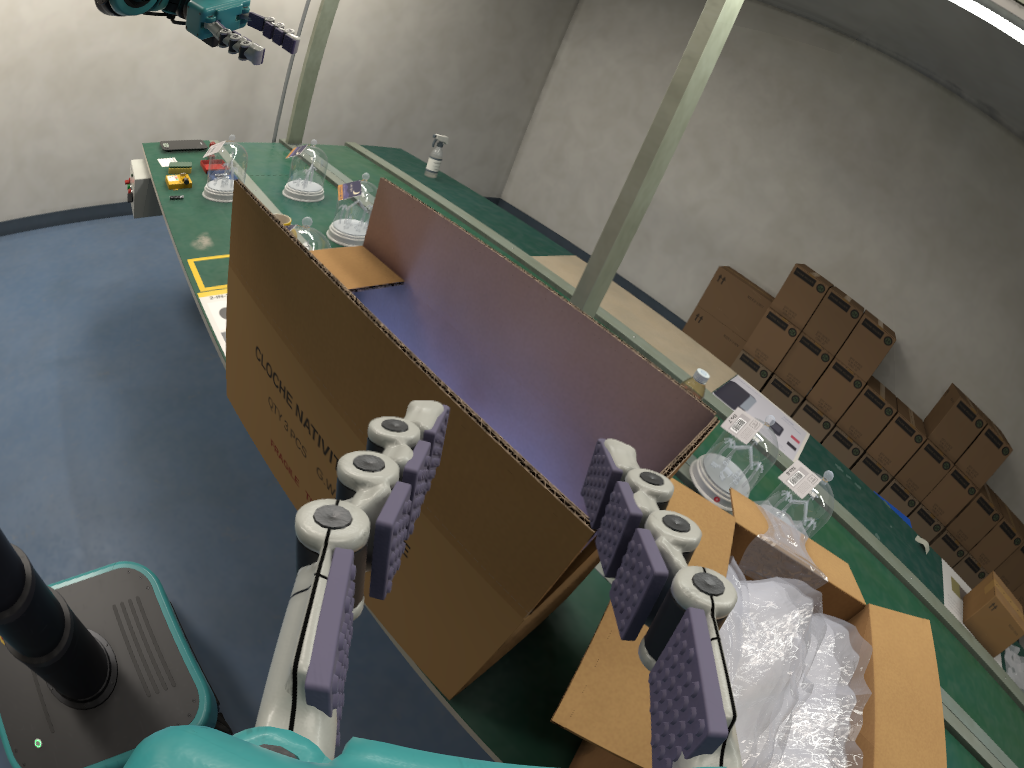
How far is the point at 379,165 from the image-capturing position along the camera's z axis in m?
2.229

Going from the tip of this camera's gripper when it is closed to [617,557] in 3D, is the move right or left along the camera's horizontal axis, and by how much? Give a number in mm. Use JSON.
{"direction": "right", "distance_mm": 26}

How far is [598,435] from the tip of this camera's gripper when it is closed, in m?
0.451

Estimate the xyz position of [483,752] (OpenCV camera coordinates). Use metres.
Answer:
(-0.077, 0.993, 1.052)

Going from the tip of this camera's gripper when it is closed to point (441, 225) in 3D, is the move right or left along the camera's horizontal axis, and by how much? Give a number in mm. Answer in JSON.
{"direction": "left", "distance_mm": 103}

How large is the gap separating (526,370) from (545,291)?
0.357 feet

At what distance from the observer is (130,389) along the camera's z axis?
1.515 meters

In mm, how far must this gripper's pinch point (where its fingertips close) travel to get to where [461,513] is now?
255

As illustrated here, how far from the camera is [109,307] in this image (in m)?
1.784

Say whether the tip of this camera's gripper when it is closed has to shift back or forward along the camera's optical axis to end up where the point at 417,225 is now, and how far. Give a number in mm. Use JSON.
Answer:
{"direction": "forward", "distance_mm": 556}

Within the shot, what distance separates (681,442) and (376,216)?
1.945ft

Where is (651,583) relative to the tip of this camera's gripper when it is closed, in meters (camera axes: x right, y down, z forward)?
(0.028, 0.014, -0.051)

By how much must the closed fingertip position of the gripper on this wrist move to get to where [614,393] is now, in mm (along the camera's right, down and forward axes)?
(117, -17, 410)

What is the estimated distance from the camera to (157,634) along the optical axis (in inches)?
30.76

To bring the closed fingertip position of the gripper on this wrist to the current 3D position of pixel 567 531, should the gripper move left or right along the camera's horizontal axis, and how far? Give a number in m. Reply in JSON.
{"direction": "right", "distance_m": 0.035}

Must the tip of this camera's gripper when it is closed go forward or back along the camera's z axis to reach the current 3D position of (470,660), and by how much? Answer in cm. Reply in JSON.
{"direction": "forward", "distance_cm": 30.3}

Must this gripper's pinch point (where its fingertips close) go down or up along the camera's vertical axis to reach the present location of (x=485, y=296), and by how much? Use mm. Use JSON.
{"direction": "up", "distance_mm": 146}

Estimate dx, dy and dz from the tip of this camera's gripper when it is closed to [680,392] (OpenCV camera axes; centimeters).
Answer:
(18.0, -1.9, 35.6)

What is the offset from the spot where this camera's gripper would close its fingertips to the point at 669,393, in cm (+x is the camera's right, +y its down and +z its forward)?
(17.0, -1.8, 36.5)

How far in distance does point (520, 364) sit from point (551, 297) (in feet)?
0.339
